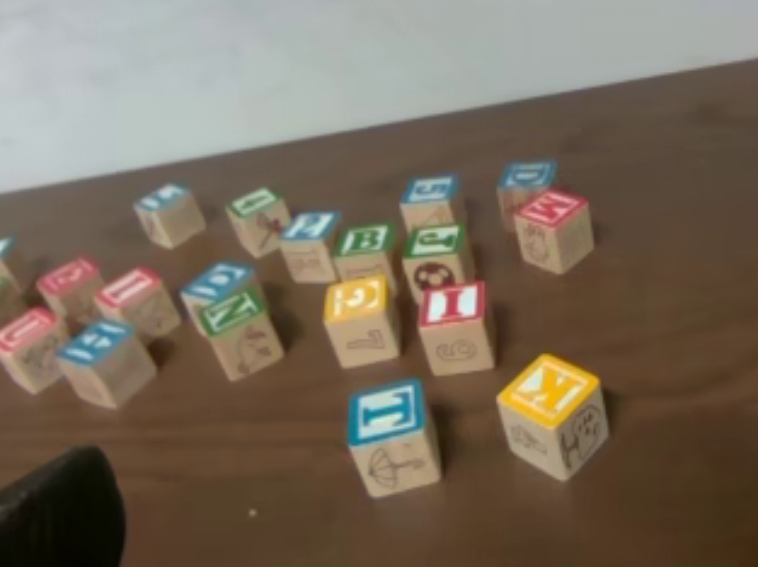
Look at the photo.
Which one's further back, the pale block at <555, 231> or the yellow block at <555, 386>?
The pale block
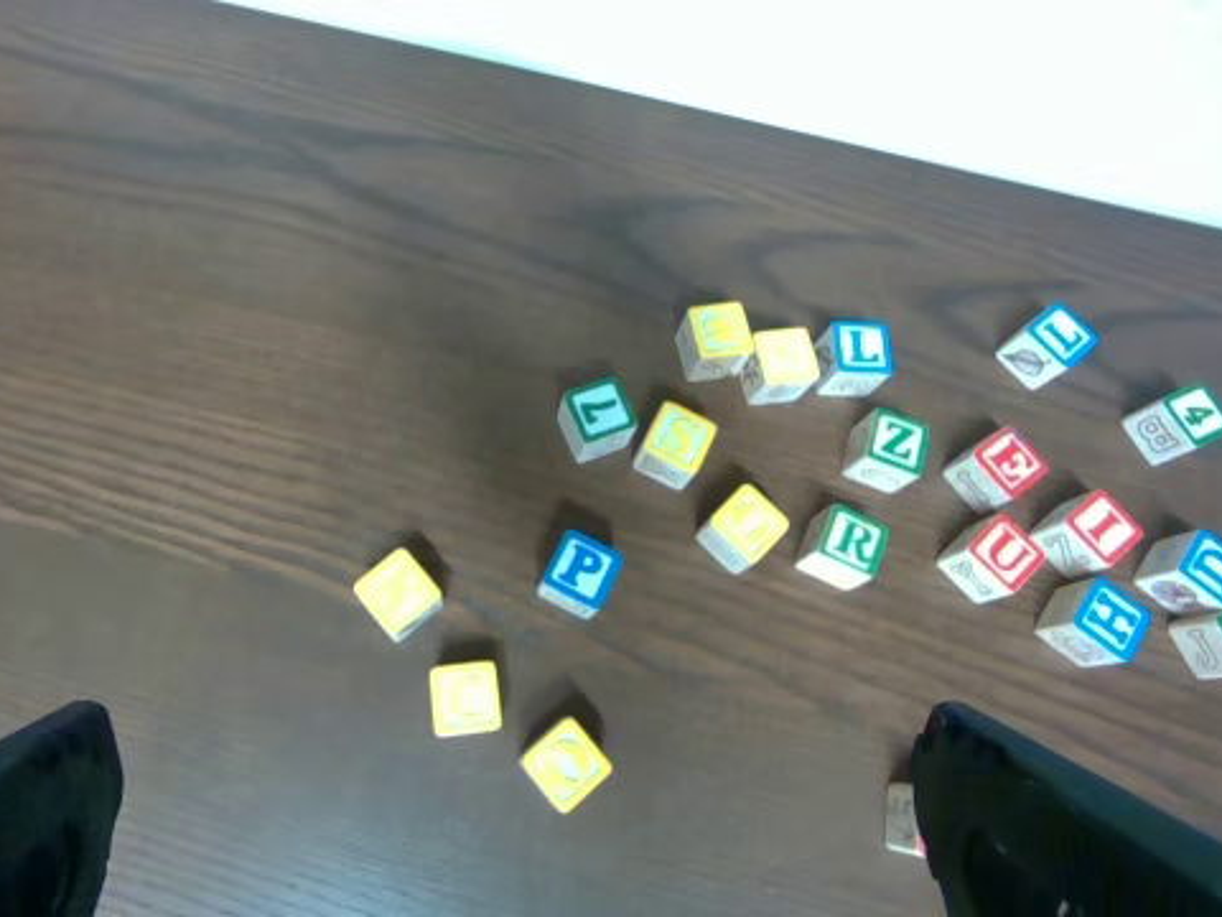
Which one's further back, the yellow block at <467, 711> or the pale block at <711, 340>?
The pale block
